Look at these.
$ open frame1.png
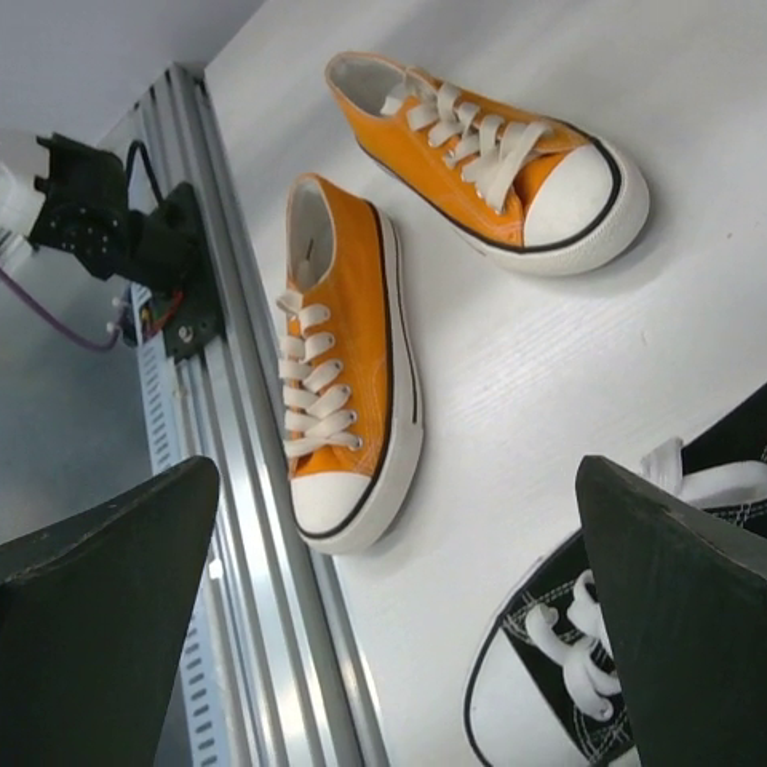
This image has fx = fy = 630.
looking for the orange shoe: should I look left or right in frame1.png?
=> right
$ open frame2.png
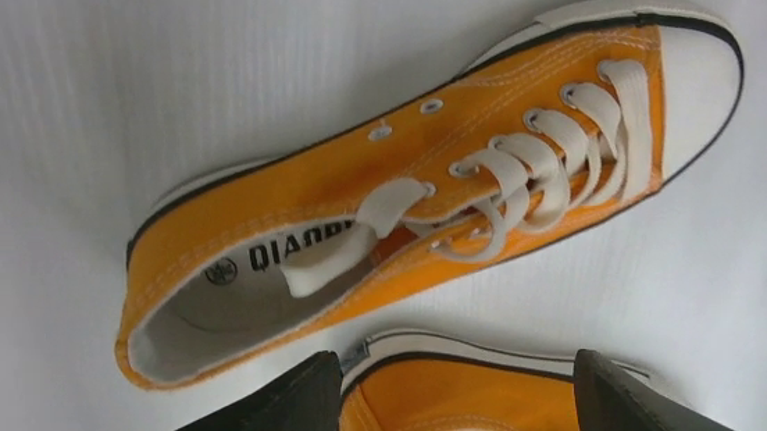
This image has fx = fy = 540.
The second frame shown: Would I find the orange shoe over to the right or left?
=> right
